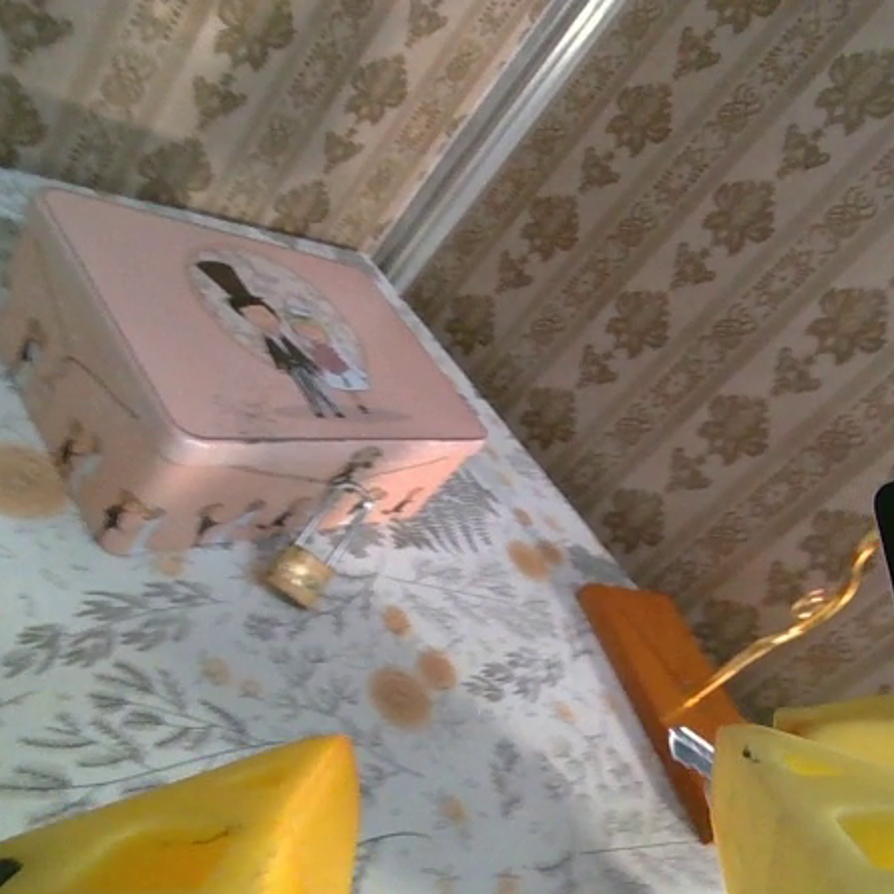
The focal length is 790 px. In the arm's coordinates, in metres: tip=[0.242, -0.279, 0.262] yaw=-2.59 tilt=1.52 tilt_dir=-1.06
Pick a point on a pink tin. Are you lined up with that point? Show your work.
Pink tin: at (213, 382)
Going straight down, the gripper lands: below the picture
Gap right in the picture ~ -0.078 m
Gap up in the picture ~ 0.287 m
Picture right, in the arm's axes = (cos(yaw), sin(yaw)) = (cos(-2.59), sin(-2.59)) = (-0.852, -0.524)
Picture up, in the arm's axes = (-sin(yaw), cos(yaw)) = (0.524, -0.852)
Move = gap right * picture right + gap up * picture up = -0.078 * (-0.852, -0.524) + 0.287 * (0.524, -0.852) = (0.217, -0.204) m
New position = tip + move = (0.242, -0.279) + (0.217, -0.204) = (0.459, -0.483) m
Length of the move = sqrt(0.217**2 + (-0.204)**2) = 0.298 m
Lined up (within 0.02 m)? 0.298 >= 0.02, so no
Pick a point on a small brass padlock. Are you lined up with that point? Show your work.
Small brass padlock: at (300, 573)
Going straight down, the gripper lands: below the picture
Gap right in the picture ~ 0.010 m
Gap up in the picture ~ 0.280 m
Picture right, in the arm's axes = (cos(yaw), sin(yaw)) = (cos(-2.59), sin(-2.59)) = (-0.852, -0.524)
Picture up, in the arm's axes = (-sin(yaw), cos(yaw)) = (0.524, -0.852)
Move = gap right * picture right + gap up * picture up = 0.010 * (-0.852, -0.524) + 0.280 * (0.524, -0.852) = (0.138, -0.244) m
New position = tip + move = (0.242, -0.279) + (0.138, -0.244) = (0.380, -0.523) m
Length of the move = sqrt(0.138**2 + (-0.244)**2) = 0.280 m
Lined up (within 0.02 m)? 0.280 >= 0.02, so no
